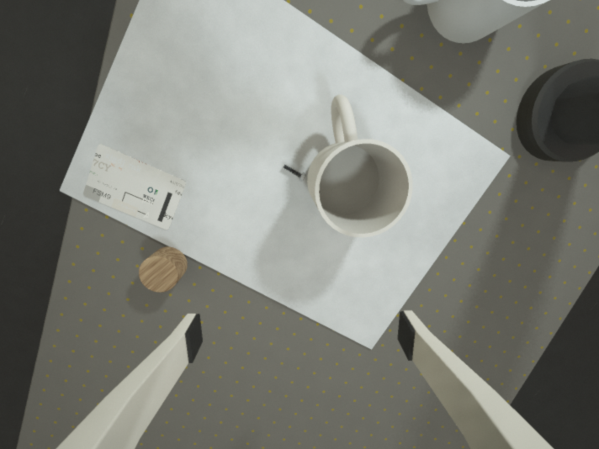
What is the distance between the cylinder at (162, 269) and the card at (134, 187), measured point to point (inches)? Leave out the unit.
3.4
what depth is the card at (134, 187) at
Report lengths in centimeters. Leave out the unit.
29.8
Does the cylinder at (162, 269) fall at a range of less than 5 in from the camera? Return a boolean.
false
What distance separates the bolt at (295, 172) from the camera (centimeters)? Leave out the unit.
29.8
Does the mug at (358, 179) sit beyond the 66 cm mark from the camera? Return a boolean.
false
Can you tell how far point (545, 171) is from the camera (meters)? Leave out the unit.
0.318
